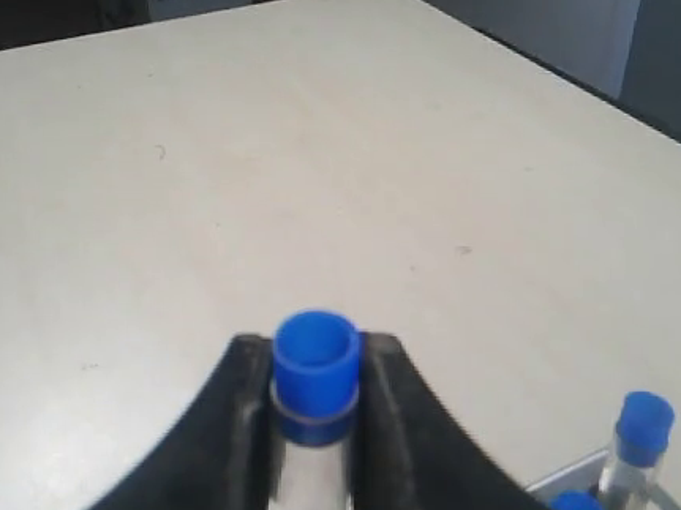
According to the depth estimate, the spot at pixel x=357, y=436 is 109 millimetres from the camera.
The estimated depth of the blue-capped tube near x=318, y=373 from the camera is 101 millimetres.
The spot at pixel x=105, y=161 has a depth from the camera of 506 millimetres.
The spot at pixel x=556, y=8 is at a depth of 1078 millimetres.
